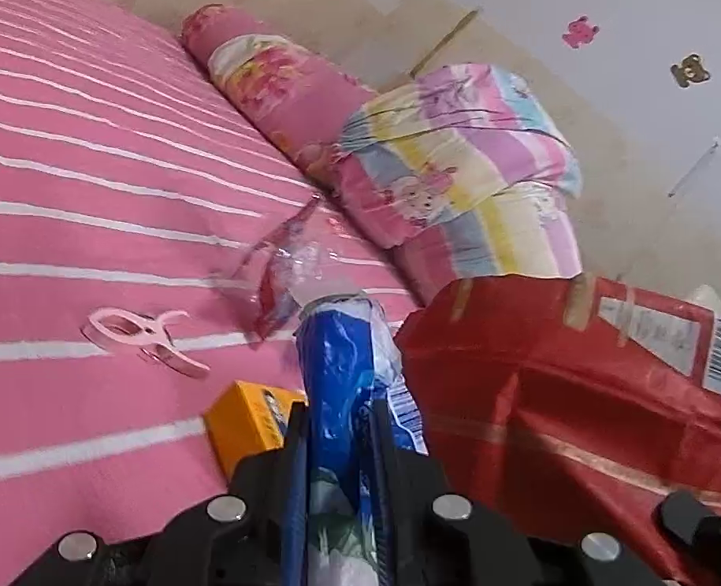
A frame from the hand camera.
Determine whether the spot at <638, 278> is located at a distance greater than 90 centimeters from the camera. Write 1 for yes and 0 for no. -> 1
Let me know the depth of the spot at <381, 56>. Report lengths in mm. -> Relative to the camera, the spot at <381, 56> sits at a depth of 2175 millimeters.
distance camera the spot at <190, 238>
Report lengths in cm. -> From where the picture was taken, the spot at <190, 238> is about 46.6 centimeters away.
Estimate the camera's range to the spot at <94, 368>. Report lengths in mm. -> From where the picture was taken, the spot at <94, 368> is about 264 millimeters away.
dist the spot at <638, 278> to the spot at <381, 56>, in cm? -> Between the spot at <638, 278> and the spot at <381, 56>, the distance is 155.3 centimeters.
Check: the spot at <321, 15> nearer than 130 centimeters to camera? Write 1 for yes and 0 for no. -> 0
